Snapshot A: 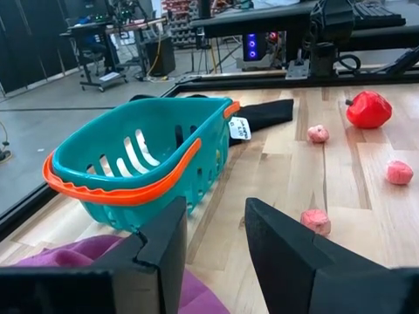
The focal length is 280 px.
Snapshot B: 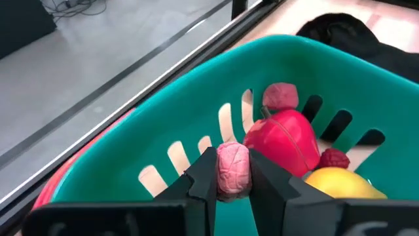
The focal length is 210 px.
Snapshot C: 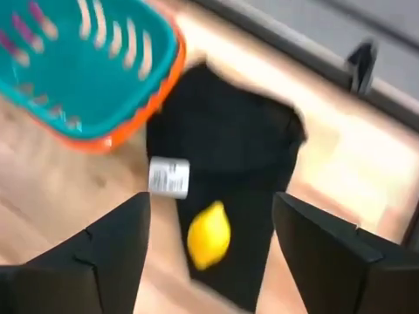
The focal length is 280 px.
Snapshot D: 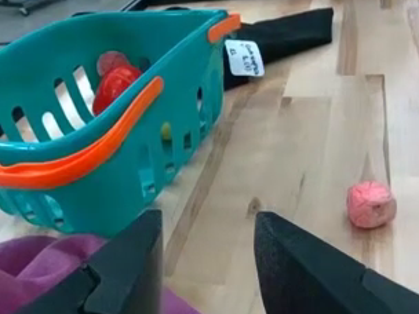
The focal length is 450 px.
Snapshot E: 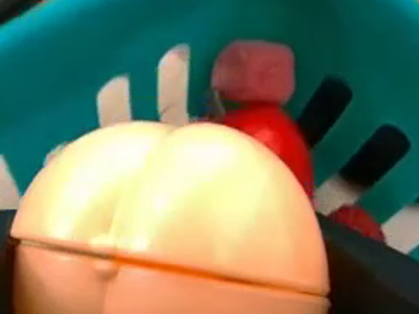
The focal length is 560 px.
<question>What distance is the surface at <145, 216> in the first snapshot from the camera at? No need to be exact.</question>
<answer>About 10 inches.</answer>
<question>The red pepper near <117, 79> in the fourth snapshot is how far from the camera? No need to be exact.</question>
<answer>About 15 inches.</answer>
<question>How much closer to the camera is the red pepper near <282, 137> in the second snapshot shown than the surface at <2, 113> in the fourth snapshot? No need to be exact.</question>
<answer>7 inches.</answer>
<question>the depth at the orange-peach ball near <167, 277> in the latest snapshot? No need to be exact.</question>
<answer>About 3 inches.</answer>
